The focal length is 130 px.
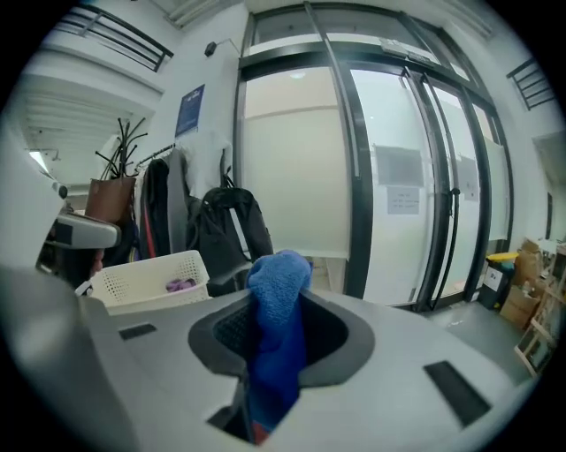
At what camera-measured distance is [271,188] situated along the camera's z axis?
3.534 feet

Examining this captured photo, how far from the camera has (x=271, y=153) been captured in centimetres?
103.5

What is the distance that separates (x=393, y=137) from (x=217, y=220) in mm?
1341

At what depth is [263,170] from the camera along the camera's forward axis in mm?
1073

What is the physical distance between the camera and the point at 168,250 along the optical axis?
0.56 metres

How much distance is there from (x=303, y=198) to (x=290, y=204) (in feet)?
0.38

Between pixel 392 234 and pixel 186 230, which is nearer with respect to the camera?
pixel 186 230

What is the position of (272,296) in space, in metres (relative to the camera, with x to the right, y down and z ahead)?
(-0.006, 0.048, 0.083)

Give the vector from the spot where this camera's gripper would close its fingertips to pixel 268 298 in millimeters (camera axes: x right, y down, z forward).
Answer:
(-2, -3, -25)

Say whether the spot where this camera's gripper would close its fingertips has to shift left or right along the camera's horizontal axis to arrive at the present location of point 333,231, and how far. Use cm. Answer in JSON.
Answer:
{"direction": "right", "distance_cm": 41.0}

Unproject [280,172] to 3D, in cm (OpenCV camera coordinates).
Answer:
(-0.8, -41.6, 103.6)

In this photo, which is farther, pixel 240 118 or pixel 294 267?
pixel 240 118

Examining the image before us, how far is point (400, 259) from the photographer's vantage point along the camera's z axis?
0.87m

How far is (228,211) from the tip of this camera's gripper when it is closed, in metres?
0.58

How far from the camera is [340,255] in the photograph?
1.01 meters

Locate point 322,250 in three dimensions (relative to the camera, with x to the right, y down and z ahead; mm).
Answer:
(328, 213, 1043)

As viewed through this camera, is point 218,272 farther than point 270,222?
No

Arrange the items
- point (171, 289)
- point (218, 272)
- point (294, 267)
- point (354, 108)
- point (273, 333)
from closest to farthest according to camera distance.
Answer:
point (273, 333), point (294, 267), point (171, 289), point (218, 272), point (354, 108)

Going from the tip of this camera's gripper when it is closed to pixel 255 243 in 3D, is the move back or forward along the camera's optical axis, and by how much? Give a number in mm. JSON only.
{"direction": "forward", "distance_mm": 457}

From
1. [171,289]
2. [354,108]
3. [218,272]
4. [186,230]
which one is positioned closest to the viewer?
[171,289]

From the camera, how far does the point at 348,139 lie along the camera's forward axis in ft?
2.66

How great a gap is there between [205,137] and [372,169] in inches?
44.55

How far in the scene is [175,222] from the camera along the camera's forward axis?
1.705 ft

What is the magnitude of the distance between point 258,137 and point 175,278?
1.18m

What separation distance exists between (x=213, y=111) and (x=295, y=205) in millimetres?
973

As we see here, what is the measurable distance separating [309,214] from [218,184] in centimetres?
67.9

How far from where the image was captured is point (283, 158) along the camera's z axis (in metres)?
1.01
